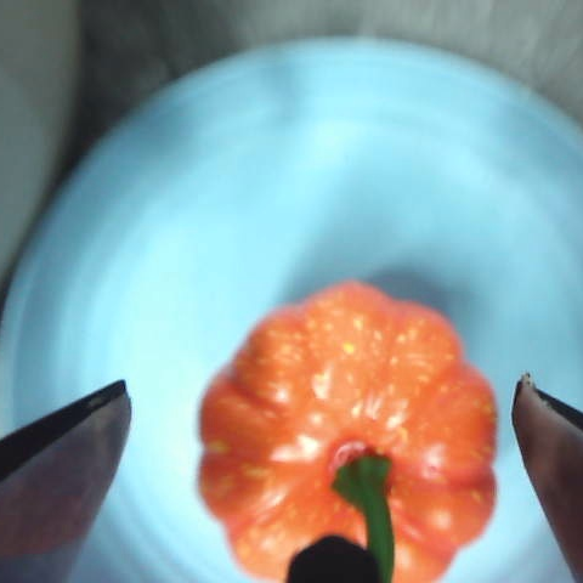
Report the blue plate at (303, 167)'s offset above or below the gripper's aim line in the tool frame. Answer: up: 44 millimetres
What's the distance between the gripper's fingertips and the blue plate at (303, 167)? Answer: 89 millimetres
